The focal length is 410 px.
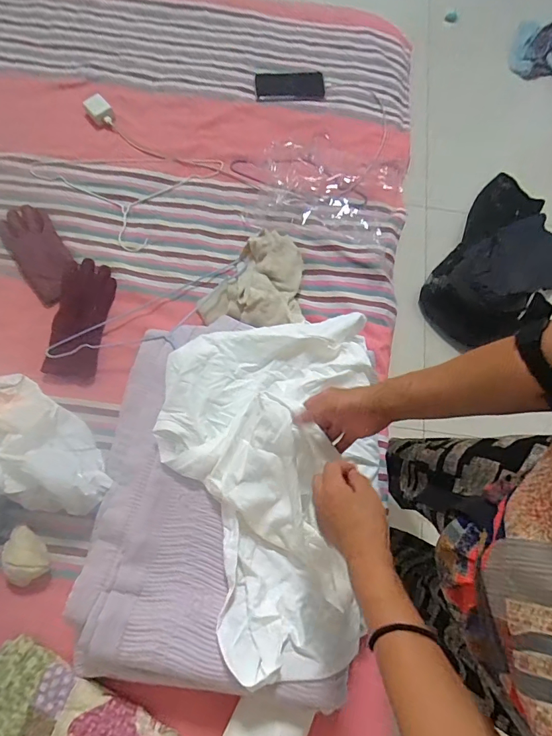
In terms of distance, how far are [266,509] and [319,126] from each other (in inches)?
33.77

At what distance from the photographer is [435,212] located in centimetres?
149.9

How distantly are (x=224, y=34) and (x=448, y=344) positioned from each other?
112.6 cm

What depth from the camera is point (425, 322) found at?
1383mm

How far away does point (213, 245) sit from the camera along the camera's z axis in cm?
85.2

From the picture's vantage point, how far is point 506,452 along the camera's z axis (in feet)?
1.75

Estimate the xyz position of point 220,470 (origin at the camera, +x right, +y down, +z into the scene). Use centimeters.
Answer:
(-7.9, 14.6, 58.1)

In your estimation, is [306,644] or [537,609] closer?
[537,609]

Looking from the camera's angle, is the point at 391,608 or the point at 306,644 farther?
the point at 306,644

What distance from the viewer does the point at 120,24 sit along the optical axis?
1.09 m

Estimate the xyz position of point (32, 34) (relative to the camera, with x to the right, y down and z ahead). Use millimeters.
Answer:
(-624, -854, 1040)

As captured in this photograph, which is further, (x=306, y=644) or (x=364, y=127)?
(x=364, y=127)

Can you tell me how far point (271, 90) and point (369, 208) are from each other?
417 mm

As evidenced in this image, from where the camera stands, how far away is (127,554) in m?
0.58

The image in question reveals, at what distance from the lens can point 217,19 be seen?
1103 mm

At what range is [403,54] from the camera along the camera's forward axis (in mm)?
1085

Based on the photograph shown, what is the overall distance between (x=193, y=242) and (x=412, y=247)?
0.89 metres

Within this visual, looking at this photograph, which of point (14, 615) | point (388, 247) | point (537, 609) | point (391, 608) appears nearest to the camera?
point (537, 609)

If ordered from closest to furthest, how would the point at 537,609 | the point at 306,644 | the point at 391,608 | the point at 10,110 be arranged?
the point at 537,609 < the point at 391,608 < the point at 306,644 < the point at 10,110

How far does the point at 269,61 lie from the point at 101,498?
111.3 centimetres

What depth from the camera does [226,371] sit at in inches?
24.94

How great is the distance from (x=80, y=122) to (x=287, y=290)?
66.9 centimetres

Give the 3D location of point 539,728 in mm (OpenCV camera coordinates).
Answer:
(130, 178, 201)
